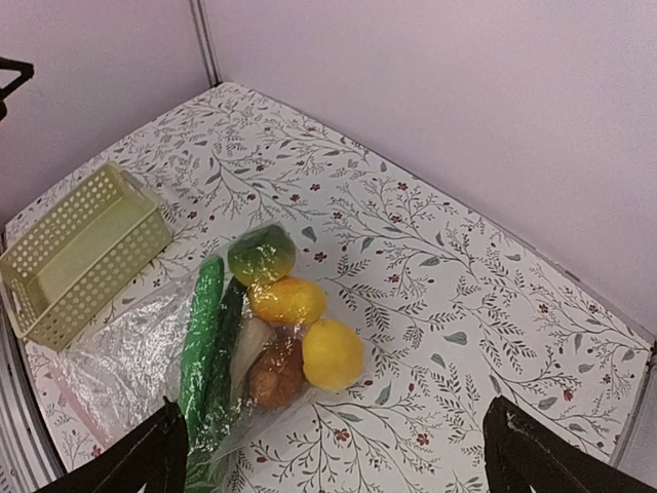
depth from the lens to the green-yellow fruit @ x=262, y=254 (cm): 35.5
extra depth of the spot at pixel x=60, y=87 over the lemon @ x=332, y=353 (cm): 25.1
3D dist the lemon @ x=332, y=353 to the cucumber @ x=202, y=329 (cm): 12.9
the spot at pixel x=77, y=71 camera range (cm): 59.1
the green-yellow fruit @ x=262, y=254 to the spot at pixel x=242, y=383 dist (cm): 13.5
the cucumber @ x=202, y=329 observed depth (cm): 32.2
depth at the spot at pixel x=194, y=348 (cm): 31.2
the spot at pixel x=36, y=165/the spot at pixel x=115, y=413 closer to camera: spot at pixel x=115, y=413
